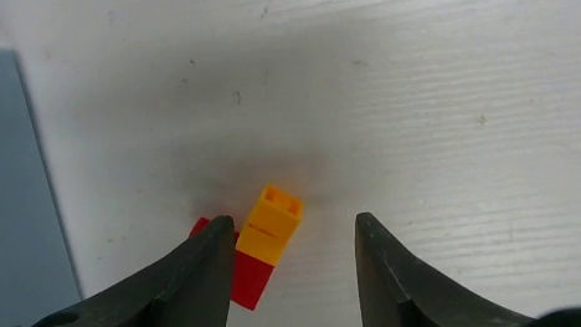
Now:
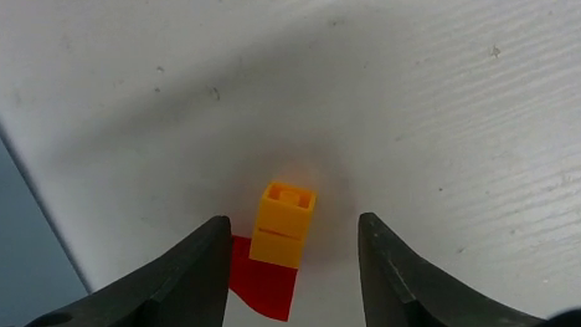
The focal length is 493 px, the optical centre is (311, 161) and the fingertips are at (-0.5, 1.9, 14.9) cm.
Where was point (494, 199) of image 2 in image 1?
[452, 241]
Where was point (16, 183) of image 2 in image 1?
[26, 138]
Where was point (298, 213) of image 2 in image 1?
[287, 218]
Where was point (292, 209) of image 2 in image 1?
[283, 213]
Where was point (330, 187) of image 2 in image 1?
[317, 199]
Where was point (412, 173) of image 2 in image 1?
[390, 203]
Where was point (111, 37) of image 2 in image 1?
[153, 22]
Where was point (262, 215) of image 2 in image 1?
[255, 213]
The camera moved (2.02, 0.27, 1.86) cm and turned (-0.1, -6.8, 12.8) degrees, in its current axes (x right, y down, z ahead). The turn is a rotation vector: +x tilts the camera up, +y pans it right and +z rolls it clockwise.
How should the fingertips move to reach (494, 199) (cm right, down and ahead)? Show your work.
Same point in image 1: (452, 241)
Lens distortion: small
Corrected for the turn = (452, 241) rotated by (0.1, 6.8, -12.8) degrees = (532, 202)
Disparity in x = 532 - 494 = 38 px
Pixels from centre = 532 - 311 = 221 px
Depth = (focal length * move right - pixels from centre * move ahead) / disparity = (493 * 2.02 - 221 * 1.86) / 38 = (995.86 - 411.06) / 38 = 584.8 / 38 = 15.4 cm
Right of the camera = (x - centre x) * depth / focal length = (494 - 311) * 15.4 / 493 = 5.7 cm
Down from the camera = (y - centre y) * depth / focal length = (199 - 161) * 15.4 / 493 = 1.2 cm
From the fingertips = (right, down, depth) - fingertips = (5.7, 1.2, 15.4) - (-0.5, 1.9, 14.9) = (6.2, -0.7, 0.5) cm
Would the fingertips close on that exact spot? no
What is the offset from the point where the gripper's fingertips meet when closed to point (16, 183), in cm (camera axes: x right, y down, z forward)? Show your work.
Same point in image 1: (26, 138)
Lens distortion: small
Corrected for the turn = (26, 138) rotated by (0.1, 6.8, -12.8) degrees = (101, 192)
Disparity in x = 101 - 16 = 85 px
Pixels from centre = 101 - 311 = -210 px
Depth = (focal length * move right - pixels from centre * move ahead) / disparity = (493 * 2.02 - (-210) * 1.86) / 85 = (995.86 - (-390.6)) / 85 = 1386.46 / 85 = 16.3 cm
Right of the camera = (x - centre x) * depth / focal length = (16 - 311) * 16.3 / 493 = -9.8 cm
Down from the camera = (y - centre y) * depth / focal length = (183 - 161) * 16.3 / 493 = 0.7 cm
From the fingertips = (right, down, depth) - fingertips = (-9.8, 0.7, 16.3) - (-0.5, 1.9, 14.9) = (-9.3, -1.2, 1.4) cm
Would the fingertips close on that exact spot? no
